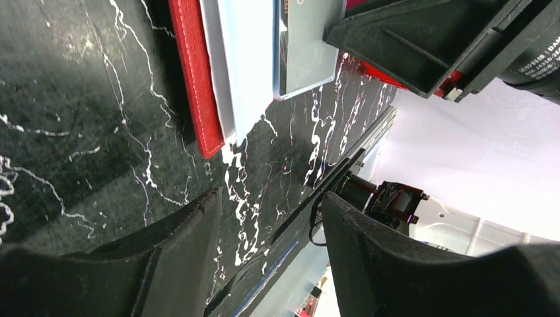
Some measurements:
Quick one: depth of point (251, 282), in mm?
about 390 mm
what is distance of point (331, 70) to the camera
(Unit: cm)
about 24.1 cm
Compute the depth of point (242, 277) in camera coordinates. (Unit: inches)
about 13.9 in
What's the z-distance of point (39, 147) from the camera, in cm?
about 11.2 cm
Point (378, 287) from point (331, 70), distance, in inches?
about 8.0 in
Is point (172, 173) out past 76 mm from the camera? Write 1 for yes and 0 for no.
1
